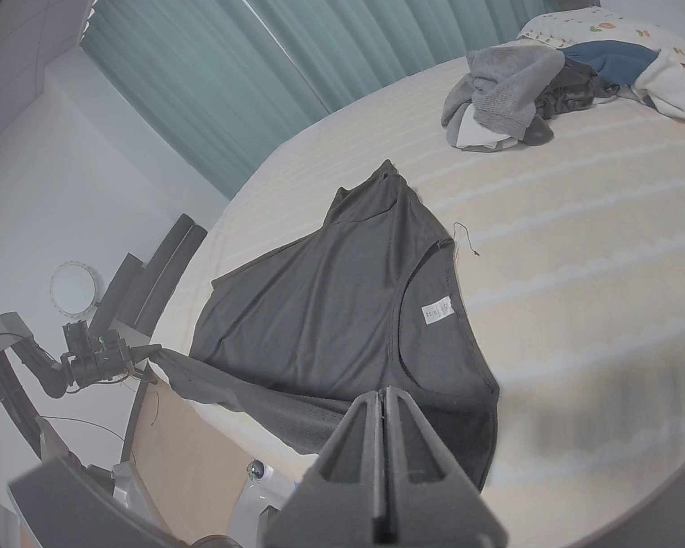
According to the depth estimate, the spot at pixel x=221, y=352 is 16.1 inches from the camera.
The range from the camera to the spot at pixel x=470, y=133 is 11.9 inches.
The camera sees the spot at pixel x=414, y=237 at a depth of 11.2 inches.
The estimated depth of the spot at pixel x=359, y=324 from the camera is 10.6 inches.
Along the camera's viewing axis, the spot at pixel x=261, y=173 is 46.7 inches out.
